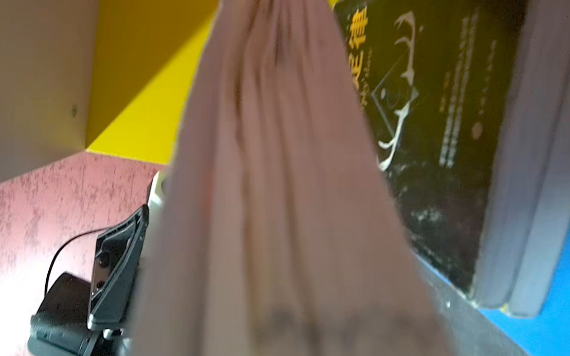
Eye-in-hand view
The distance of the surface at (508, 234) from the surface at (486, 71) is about 0.057 m.
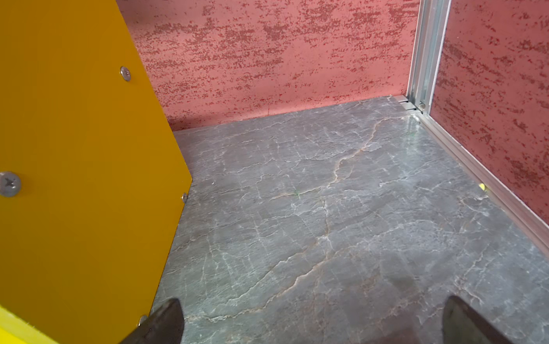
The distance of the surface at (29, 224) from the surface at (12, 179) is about 0.022 m.
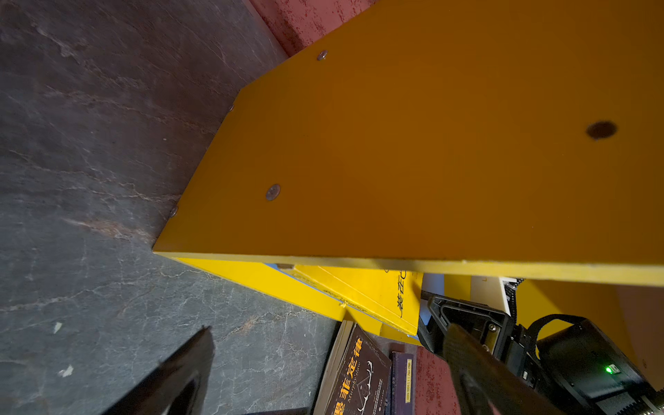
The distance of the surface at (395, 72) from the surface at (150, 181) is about 0.214 m.
